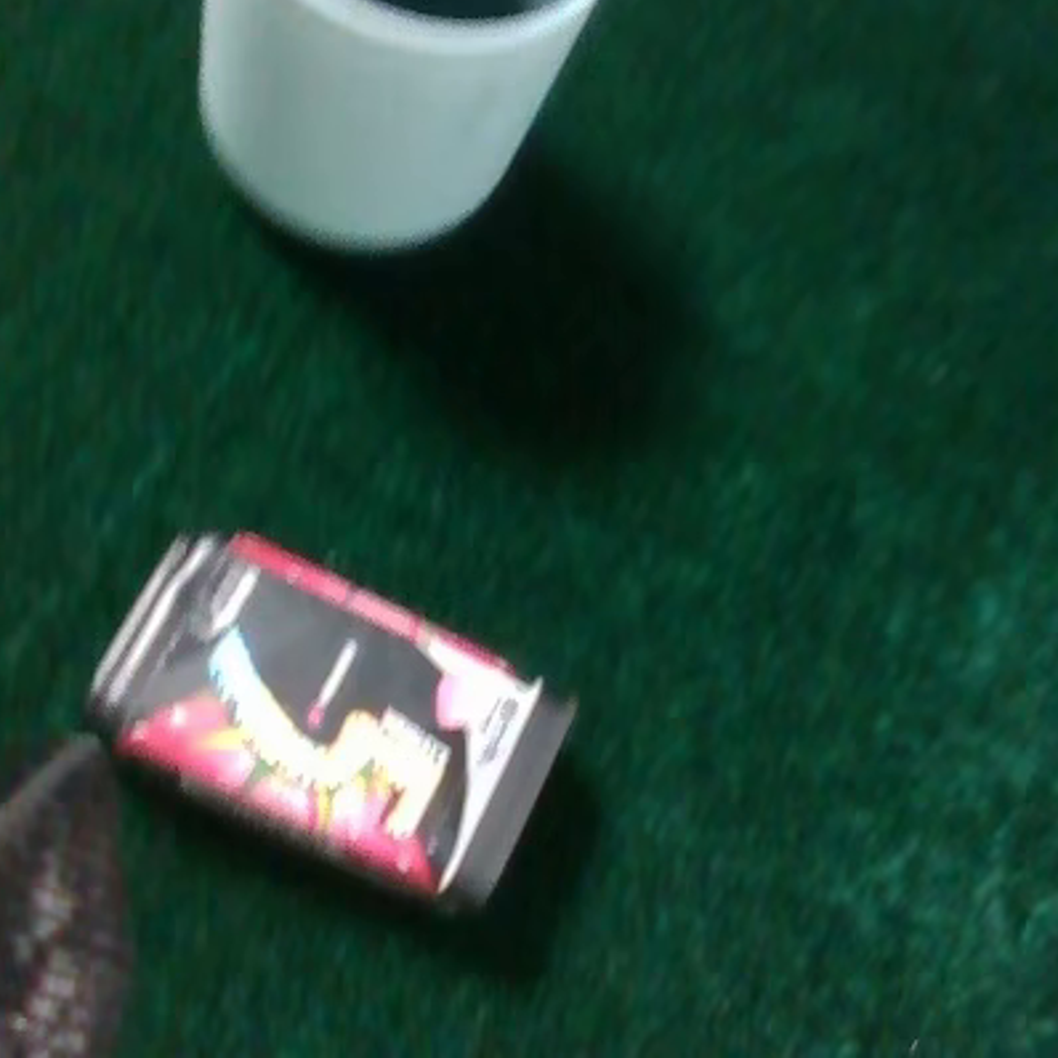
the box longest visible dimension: 78 mm
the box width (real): 44 mm
